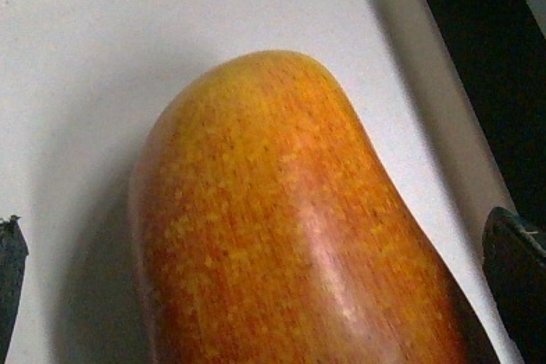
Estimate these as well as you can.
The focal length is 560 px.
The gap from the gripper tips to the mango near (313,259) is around 1.8cm.
